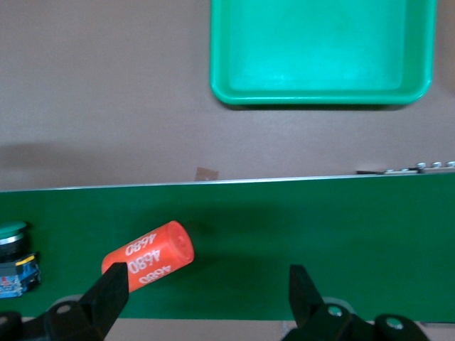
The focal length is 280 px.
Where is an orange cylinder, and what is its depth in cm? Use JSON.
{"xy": [149, 257], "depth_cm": 22.5}
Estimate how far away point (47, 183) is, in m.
0.38
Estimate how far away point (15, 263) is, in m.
0.29
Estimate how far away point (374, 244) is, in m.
0.28
